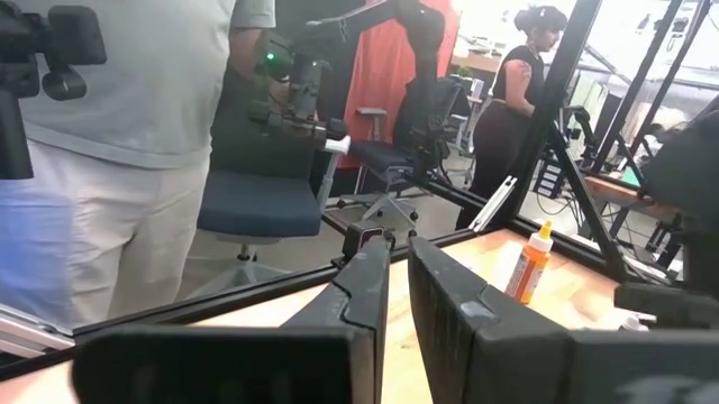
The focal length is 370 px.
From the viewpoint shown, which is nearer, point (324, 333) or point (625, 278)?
point (324, 333)

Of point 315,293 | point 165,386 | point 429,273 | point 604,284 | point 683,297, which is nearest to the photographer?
point 165,386

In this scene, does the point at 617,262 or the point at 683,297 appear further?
the point at 617,262

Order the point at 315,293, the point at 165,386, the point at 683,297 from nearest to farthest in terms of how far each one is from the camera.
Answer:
the point at 165,386 < the point at 683,297 < the point at 315,293

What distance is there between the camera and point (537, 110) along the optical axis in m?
0.768

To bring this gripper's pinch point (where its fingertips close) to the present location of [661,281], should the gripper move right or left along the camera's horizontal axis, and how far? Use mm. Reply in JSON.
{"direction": "right", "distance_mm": 547}

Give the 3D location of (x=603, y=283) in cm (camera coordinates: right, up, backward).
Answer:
(44.3, -14.6, -65.8)

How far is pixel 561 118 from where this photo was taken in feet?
2.460

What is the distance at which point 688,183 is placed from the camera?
252mm

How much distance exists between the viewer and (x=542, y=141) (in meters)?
0.771

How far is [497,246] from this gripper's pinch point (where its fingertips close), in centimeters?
66.8

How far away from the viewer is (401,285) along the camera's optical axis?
1.600 ft

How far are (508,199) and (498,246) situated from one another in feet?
0.527

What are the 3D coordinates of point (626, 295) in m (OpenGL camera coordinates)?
(0.213, -0.074, -0.290)

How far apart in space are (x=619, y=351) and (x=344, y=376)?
0.087 ft

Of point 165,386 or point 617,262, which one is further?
point 617,262

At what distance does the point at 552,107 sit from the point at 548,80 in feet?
0.183

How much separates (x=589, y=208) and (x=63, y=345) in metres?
0.818

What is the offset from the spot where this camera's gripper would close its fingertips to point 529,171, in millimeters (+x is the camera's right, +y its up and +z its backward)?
(357, 89, -682)

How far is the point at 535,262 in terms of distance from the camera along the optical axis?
0.443 m

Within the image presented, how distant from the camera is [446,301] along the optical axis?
0.243ft

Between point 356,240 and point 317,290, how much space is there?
0.269 ft

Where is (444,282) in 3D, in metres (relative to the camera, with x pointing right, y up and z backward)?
(0.018, -0.017, -0.078)

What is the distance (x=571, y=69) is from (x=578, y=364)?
83.2cm

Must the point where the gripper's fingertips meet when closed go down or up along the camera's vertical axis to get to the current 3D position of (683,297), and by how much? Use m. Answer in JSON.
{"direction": "down", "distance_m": 0.048}

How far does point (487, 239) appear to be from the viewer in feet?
2.445

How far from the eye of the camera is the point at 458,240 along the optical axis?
713 millimetres
